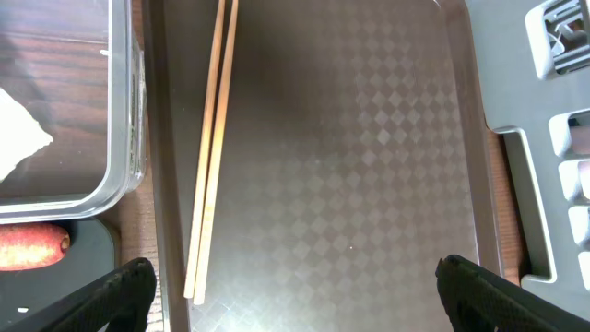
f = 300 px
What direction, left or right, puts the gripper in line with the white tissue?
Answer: left
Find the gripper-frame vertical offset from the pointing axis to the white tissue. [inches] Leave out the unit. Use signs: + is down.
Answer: -0.2
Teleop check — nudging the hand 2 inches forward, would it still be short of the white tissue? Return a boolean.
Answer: True
